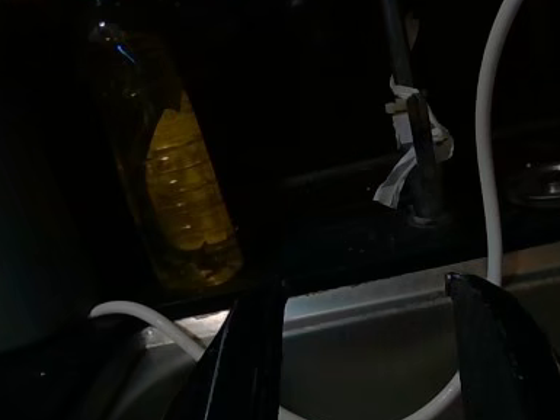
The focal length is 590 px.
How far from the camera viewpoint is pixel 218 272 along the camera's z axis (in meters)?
0.496

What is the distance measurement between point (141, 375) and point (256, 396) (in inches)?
15.71

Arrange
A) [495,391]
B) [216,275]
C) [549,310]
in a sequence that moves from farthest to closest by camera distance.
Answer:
[216,275] > [549,310] > [495,391]

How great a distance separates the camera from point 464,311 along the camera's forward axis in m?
0.100

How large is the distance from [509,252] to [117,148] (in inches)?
12.36

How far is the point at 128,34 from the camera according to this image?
0.438m

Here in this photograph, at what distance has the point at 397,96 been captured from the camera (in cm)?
44.3

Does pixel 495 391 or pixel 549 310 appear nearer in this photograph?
pixel 495 391

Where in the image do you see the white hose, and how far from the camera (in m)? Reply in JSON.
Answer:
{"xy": [486, 157], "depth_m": 0.395}

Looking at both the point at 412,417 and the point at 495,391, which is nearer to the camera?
the point at 495,391

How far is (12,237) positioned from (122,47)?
164 mm

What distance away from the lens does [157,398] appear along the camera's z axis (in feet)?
1.438

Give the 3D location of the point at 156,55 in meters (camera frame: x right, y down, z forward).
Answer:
(-0.092, -0.116, 0.444)

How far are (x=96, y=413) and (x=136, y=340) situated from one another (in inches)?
3.08

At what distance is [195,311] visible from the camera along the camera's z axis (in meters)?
0.477

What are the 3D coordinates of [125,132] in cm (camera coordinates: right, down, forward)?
(-12.0, -6.1, 46.7)

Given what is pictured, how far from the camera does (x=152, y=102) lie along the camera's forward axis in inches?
17.87

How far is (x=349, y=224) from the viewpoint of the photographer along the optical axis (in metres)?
0.515
